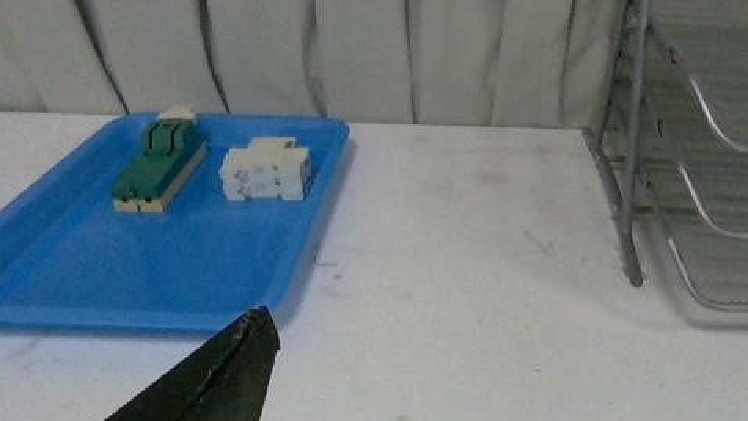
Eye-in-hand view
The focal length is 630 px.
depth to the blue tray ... 51.0 cm
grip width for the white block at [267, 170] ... 8.4 cm
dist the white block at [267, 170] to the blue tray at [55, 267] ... 19.0 cm
